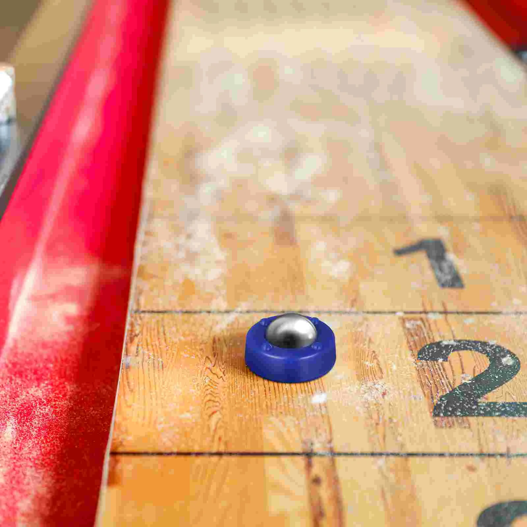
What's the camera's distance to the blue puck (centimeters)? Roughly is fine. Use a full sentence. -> Looking through the camera, the blue puck is about 73 centimetres away.
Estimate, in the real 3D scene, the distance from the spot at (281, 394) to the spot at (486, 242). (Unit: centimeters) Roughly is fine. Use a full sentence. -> Going straight from the spot at (281, 394) to the spot at (486, 242) covers 28 centimetres.
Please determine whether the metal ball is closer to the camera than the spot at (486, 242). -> yes
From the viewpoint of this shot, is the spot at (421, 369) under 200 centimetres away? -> yes
